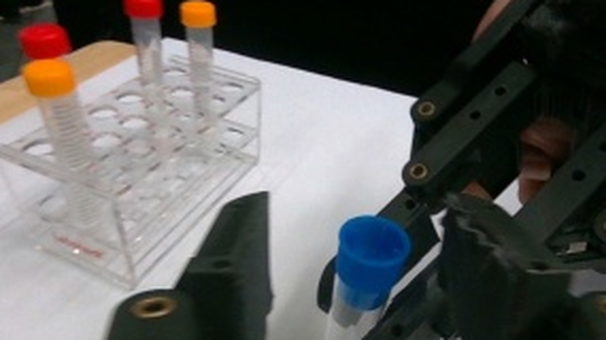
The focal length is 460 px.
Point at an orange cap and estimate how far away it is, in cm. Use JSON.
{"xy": [49, 79], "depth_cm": 21.1}
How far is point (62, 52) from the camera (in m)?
0.23
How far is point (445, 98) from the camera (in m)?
0.15
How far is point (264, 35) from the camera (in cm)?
111.1
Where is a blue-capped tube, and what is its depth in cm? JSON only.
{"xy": [375, 245], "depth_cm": 11.3}
